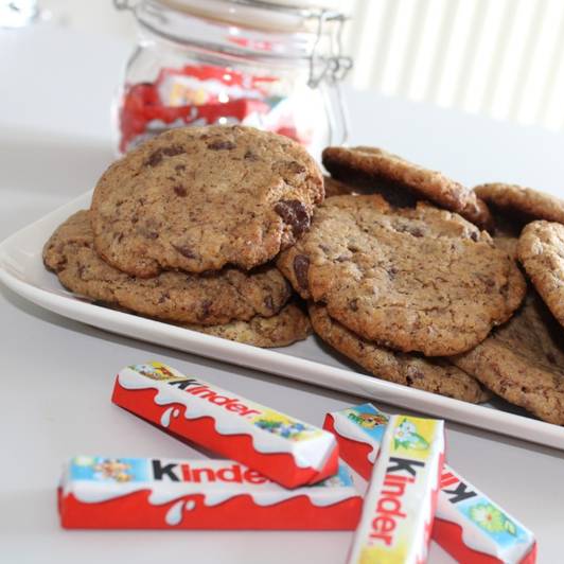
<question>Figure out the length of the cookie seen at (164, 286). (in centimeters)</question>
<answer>8.5 centimeters</answer>
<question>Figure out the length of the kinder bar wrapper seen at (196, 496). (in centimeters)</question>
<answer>8.5 centimeters</answer>
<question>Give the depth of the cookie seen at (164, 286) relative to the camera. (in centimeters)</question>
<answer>47.1 centimeters</answer>
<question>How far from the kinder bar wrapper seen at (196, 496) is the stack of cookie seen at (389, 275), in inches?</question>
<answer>5.0 inches</answer>
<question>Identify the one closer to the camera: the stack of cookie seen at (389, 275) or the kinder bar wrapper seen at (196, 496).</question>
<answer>The kinder bar wrapper</answer>
